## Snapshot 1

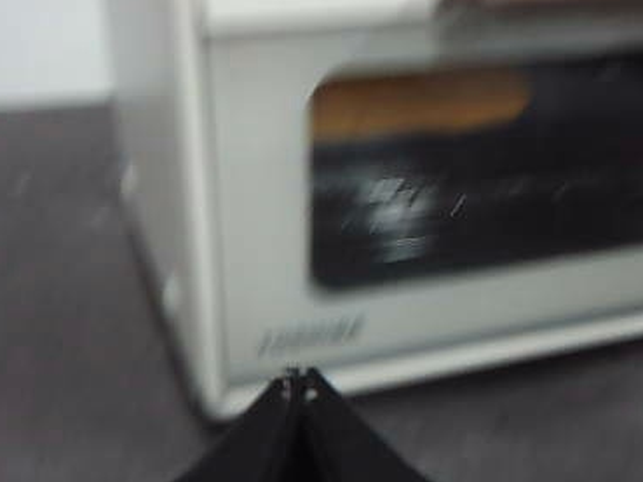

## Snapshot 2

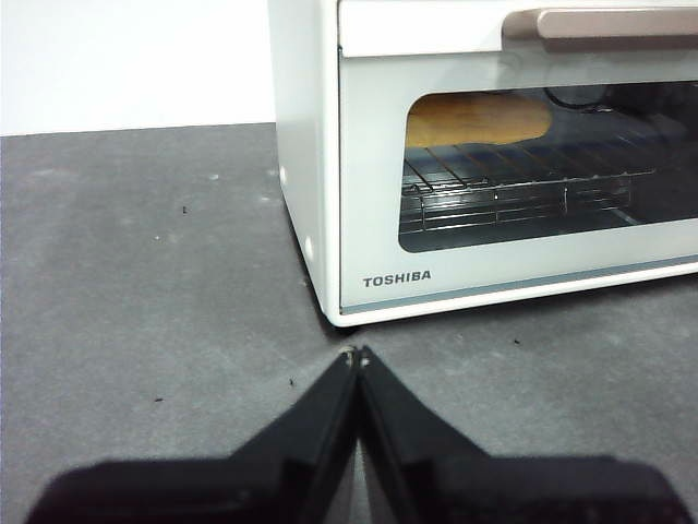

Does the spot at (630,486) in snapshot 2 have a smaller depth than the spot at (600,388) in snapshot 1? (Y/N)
Y
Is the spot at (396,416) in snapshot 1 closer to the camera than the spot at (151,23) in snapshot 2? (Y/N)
Y
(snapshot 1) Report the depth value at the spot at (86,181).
54.3 cm
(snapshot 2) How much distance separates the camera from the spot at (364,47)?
20.9 cm
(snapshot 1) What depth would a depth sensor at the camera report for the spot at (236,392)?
29.5 cm
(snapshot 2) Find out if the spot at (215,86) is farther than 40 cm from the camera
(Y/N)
Y
